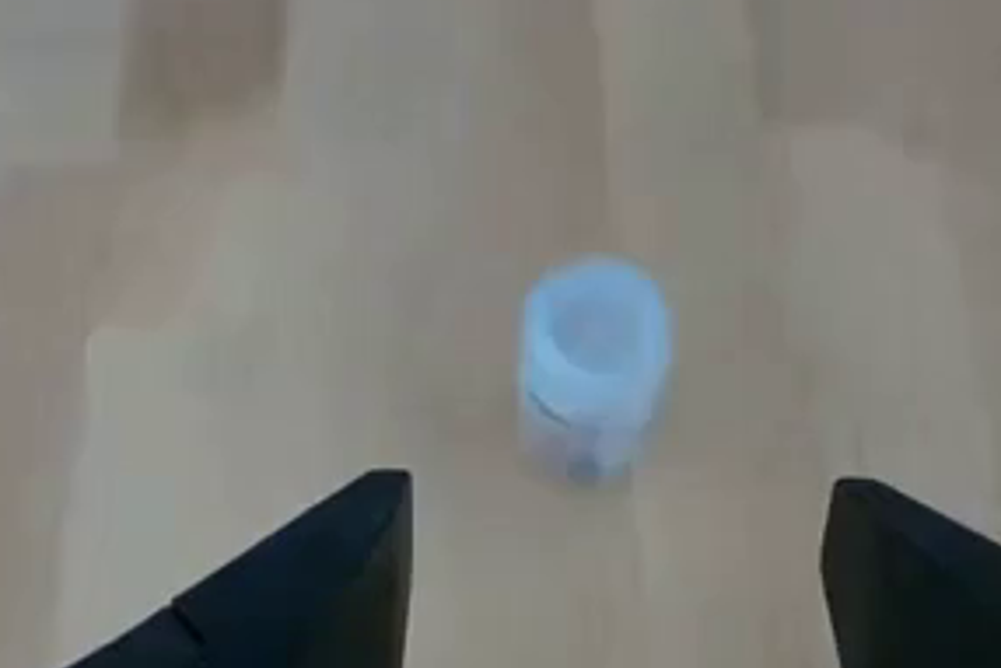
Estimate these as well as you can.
How wide is the small whitish medicine bottle at (600, 323) from the gripper's point of view?
30 mm

Distance of the small whitish medicine bottle at (600, 323) from the lens?
240 mm

